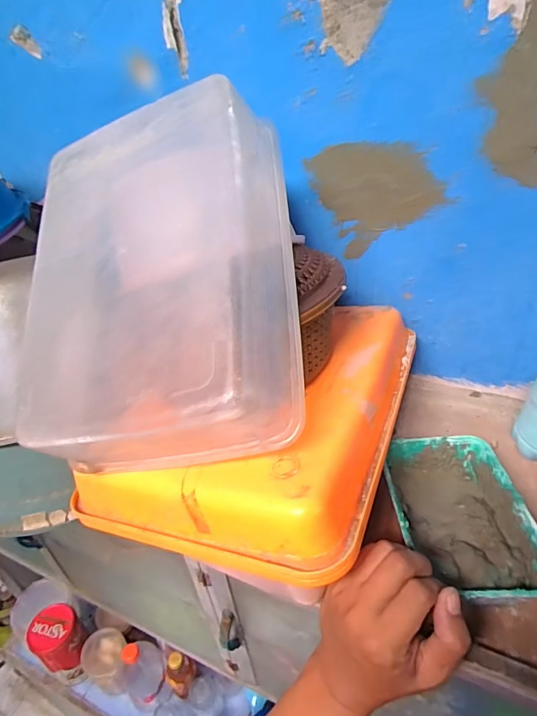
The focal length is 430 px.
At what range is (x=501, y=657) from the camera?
32.8 centimetres

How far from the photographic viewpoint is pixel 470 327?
514mm

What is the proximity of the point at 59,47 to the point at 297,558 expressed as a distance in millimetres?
626

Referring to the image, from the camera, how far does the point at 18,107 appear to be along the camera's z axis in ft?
1.946

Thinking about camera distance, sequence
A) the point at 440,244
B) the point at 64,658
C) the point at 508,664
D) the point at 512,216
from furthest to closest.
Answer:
1. the point at 64,658
2. the point at 440,244
3. the point at 512,216
4. the point at 508,664

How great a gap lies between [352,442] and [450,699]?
253 mm

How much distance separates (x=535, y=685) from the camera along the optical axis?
0.312 meters

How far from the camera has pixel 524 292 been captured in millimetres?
466

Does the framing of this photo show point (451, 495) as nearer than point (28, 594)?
Yes

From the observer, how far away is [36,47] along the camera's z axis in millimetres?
537

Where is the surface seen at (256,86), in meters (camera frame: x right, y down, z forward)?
(-0.012, -0.282, 0.451)

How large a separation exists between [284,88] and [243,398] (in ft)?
1.161

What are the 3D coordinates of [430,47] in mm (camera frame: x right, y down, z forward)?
(141, -271, 378)

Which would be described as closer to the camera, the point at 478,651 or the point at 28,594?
the point at 478,651

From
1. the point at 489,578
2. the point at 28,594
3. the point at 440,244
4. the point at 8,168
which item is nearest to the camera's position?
the point at 489,578

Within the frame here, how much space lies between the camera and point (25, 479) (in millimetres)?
482

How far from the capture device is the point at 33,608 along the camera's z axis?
1.065 metres

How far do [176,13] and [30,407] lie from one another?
1.381ft

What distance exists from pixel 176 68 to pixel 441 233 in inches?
13.41

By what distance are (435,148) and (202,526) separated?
0.405m

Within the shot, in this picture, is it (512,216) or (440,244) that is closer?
(512,216)

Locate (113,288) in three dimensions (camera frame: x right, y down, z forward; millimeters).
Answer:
(-114, -52, 321)

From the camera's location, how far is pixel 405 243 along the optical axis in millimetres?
490
